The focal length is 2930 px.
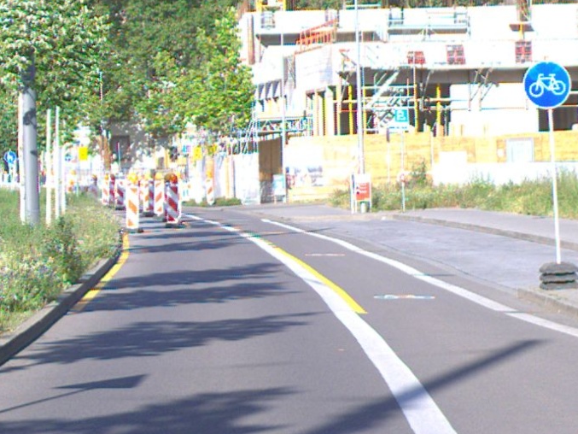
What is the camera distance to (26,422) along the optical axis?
17.6 metres

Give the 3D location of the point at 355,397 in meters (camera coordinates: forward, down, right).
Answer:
(19.94, 1.22, 0.45)

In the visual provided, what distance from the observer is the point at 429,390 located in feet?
66.6

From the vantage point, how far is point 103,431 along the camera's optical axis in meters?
17.1

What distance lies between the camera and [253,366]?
2286cm

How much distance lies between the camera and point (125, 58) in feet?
237

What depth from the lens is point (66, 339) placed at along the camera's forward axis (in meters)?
26.2

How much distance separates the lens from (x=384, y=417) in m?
18.4

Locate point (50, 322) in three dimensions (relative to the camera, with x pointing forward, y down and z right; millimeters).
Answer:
(27252, 977, -2212)

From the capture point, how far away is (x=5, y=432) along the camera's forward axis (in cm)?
1696

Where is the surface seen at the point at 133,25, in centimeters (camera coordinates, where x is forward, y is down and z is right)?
(7236, -471, -383)

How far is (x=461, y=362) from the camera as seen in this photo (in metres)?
23.6
